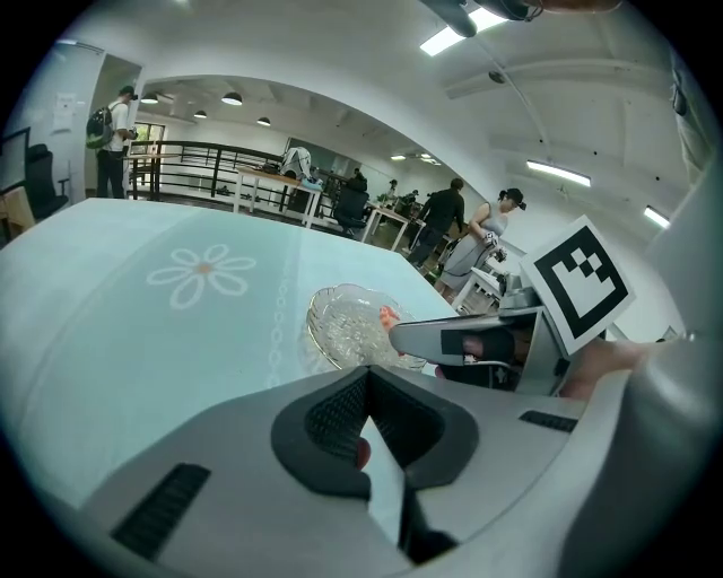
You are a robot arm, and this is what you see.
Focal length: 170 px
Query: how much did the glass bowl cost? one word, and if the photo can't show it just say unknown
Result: unknown
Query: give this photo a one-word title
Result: workshop
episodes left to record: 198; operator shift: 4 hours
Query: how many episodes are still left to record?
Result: there are 198 episodes left to record.
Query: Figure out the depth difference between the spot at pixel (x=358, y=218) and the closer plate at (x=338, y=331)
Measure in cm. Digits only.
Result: 240.5
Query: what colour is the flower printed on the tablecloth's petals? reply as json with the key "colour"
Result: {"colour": "white"}
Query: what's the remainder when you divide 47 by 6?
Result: it's 5
